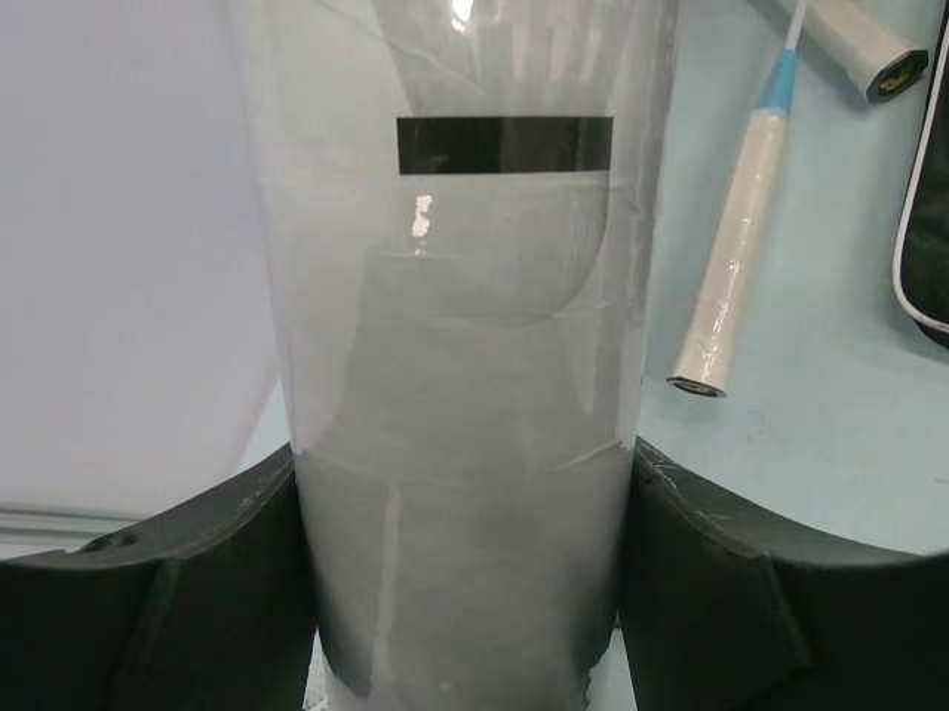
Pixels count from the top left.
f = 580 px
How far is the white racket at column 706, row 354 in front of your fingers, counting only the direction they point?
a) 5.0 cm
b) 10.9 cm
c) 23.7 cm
b
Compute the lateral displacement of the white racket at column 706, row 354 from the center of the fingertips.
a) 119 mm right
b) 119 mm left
a
